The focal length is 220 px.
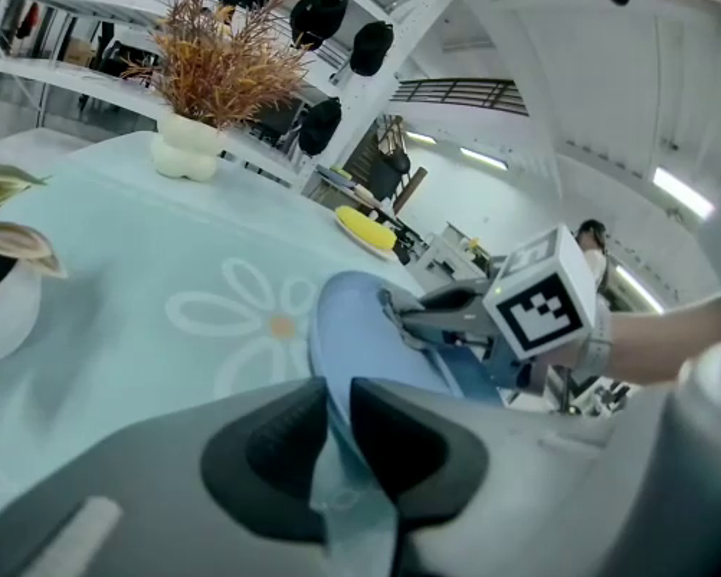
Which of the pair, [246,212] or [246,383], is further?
[246,212]

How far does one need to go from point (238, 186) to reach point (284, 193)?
12.2 centimetres

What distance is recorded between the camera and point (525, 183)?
3363mm

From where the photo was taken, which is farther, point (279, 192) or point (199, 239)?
point (279, 192)

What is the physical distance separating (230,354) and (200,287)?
60mm

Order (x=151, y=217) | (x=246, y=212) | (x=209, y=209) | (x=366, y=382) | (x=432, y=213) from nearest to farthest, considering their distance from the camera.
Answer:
(x=366, y=382)
(x=151, y=217)
(x=209, y=209)
(x=246, y=212)
(x=432, y=213)

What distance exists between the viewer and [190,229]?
6.60 inches

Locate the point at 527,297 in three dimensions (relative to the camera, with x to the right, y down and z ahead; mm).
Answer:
(116, 8, 134)

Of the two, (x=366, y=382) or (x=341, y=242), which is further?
(x=341, y=242)

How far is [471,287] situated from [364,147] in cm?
475.6

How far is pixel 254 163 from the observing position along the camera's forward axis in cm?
78.5

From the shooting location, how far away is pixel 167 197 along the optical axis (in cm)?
17.1

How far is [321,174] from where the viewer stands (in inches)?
39.17

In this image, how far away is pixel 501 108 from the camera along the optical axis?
9.213 ft

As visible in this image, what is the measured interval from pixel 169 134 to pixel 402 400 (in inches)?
13.51

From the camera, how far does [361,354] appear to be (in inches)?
7.57

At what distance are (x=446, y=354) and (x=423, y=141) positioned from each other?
20.194ft

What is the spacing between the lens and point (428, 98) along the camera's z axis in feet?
12.675

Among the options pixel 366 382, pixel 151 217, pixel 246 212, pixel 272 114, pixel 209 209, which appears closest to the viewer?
pixel 366 382

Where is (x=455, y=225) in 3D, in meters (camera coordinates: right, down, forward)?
(1.971, -1.272, 4.217)

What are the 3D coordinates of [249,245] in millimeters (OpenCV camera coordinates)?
(-120, -46, 214)

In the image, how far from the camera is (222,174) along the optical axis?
0.299m

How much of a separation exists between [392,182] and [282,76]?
64.53 inches
